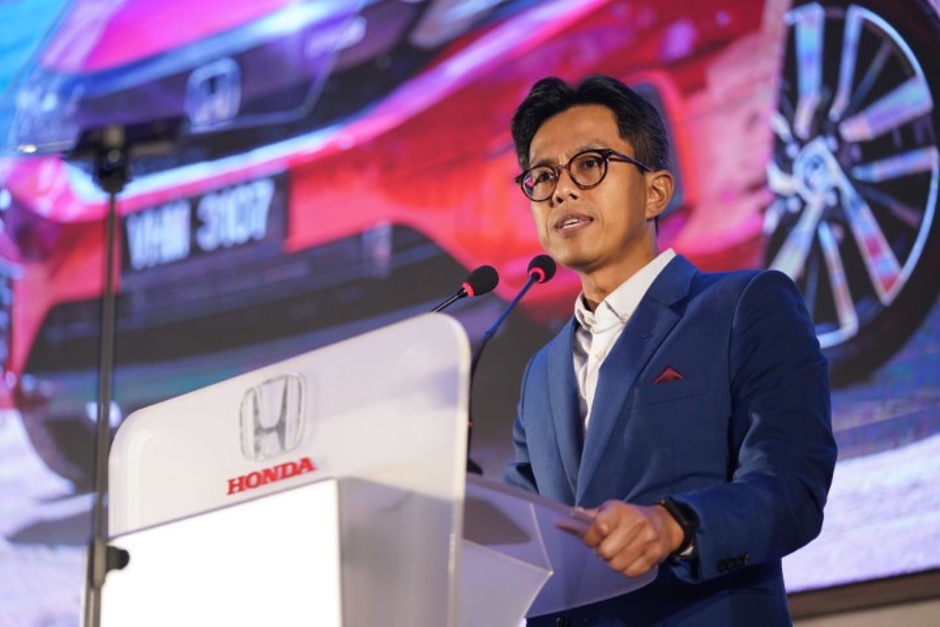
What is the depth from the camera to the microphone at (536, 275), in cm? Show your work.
Edges: (547, 255), (467, 471)
True span across the line of sight ≈ 25.7 cm
Span in pixels = √((547 − 467)² + (471 − 255)²) = 230 px
Focal length ≈ 2850 px
Distance = focal length × true span / span in pixels = 2850 × 25.7 / 230 = 318.5 cm
